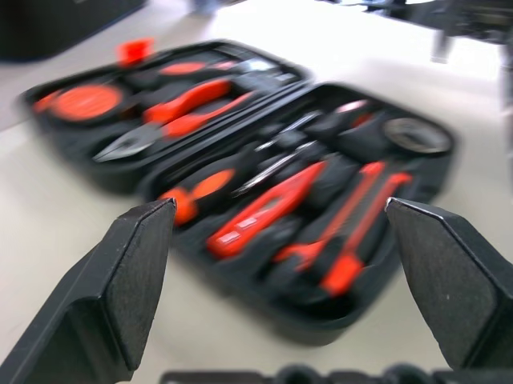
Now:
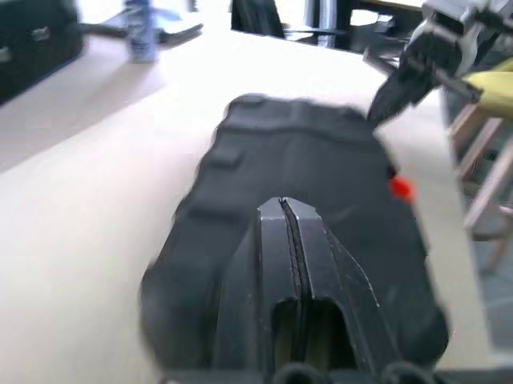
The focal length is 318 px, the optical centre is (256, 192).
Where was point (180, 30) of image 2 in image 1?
out of view
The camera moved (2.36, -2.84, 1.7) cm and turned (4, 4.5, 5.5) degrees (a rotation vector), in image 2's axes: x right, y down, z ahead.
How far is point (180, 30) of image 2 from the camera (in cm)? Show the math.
Match in image 1: out of view, so can't triangulate
Depth by eye ≈ 52.5 cm
